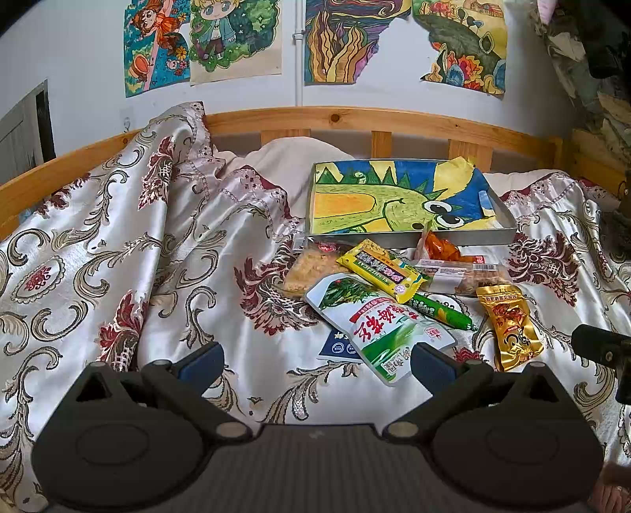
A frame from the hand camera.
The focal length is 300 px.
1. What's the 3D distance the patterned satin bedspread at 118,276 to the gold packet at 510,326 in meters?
0.439
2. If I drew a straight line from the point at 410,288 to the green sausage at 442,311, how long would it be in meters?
0.046
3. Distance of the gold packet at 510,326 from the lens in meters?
0.253
